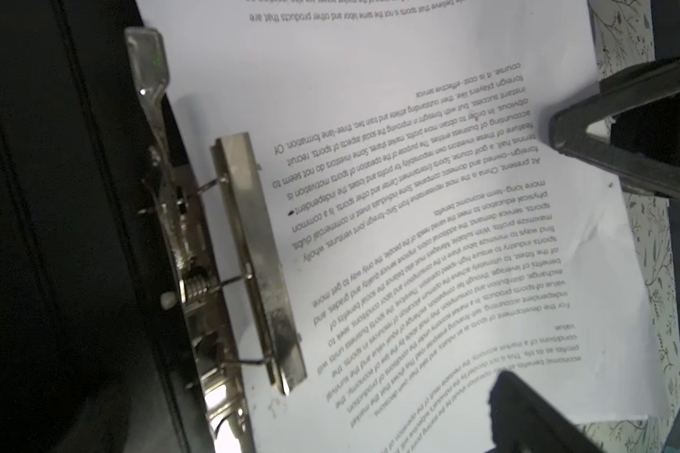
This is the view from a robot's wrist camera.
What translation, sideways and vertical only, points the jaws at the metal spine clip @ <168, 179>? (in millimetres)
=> 39 to the left, then 41 up
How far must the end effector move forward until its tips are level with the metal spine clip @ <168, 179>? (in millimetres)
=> 34
